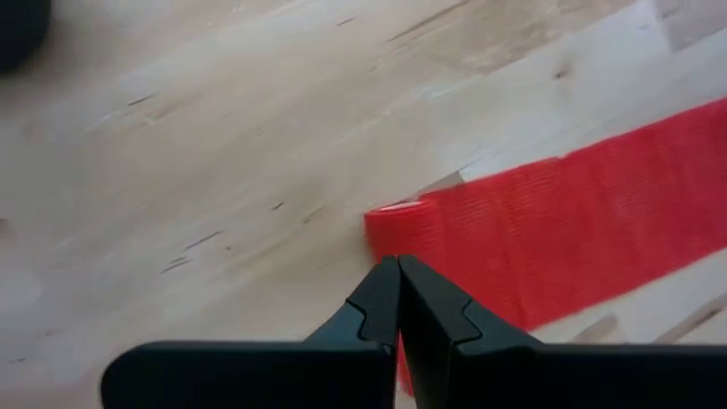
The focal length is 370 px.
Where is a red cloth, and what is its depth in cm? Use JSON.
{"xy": [559, 232], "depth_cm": 23.6}
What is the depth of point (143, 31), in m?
0.199
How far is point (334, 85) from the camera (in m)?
0.215
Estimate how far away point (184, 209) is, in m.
0.200
